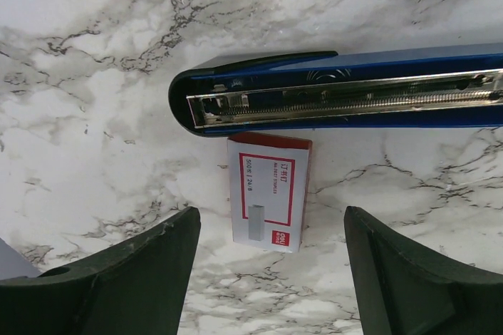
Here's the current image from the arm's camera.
- lateral correction for the stapler: right
- TCP advance needed to reach the box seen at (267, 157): 0.8 inches
- end effector lateral offset to the box: left by 0.1 inches
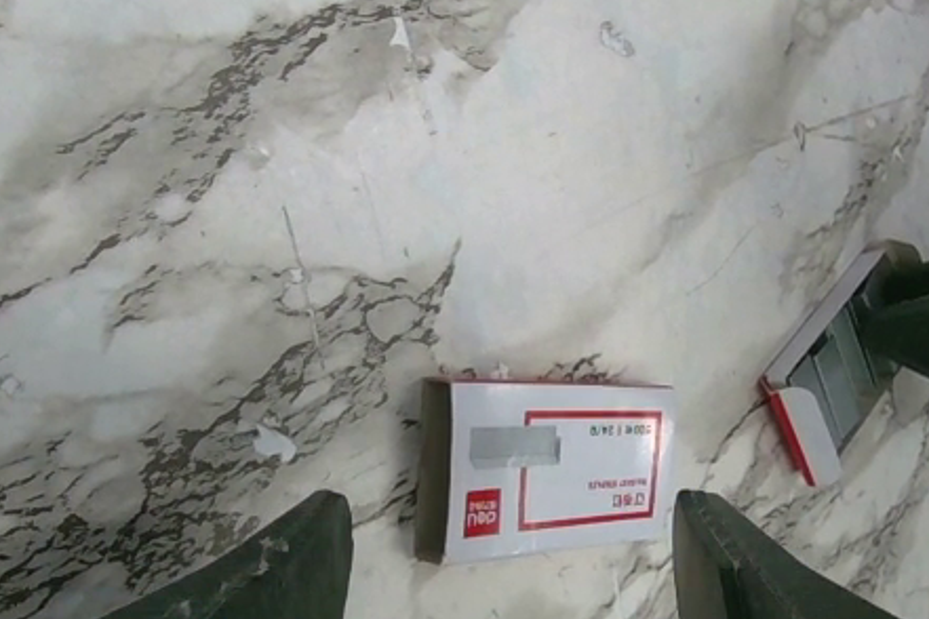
- TCP advance needed to reach the box seen at (542, 478): 1.4 inches
